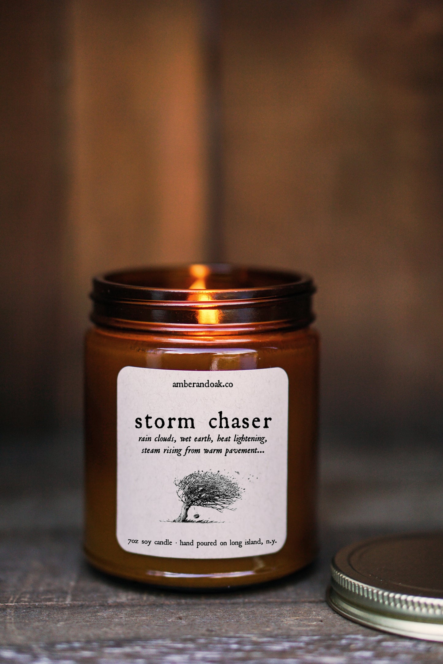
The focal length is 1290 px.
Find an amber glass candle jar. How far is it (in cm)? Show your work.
Pixel: (201, 424)
Edge pixels: (196, 586), (204, 265)
Size in pixels = √((204 - 196)² + (586 - 265)²) = 321 px
Physical size ≈ 9.8 cm
Distance from the camera = focal length · physical size / size in pixels = 1290 · 9.8 / 321 = 39.4 cm
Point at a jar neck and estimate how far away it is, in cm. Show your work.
Pixel: (202, 303)
Edge pixels: (93, 301), (310, 301)
Size in pixels = 310 - 93 = 217 px
Physical size ≈ 6.6 cm
Distance from the camera = focal length · physical size / size in pixels = 1290 · 6.6 / 217 = 39.2 cm
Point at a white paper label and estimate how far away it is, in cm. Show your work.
Pixel: (202, 462)
Edge pixels: (200, 558), (202, 372)
Size in pixels = √((202 - 200)² + (558 - 372)²) = 186 px
Physical size ≈ 5.6 cm
Distance from the camera = focal length · physical size / size in pixels = 1290 · 5.6 / 186 = 38.8 cm
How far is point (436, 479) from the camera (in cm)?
51.3
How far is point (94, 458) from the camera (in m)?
0.409
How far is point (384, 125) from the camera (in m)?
0.543
